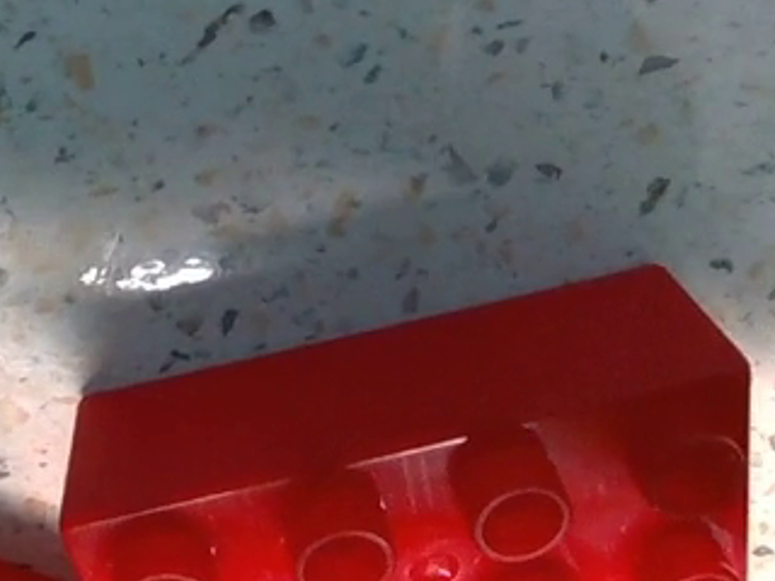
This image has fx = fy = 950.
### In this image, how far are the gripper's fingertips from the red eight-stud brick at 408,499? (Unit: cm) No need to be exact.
approx. 1cm

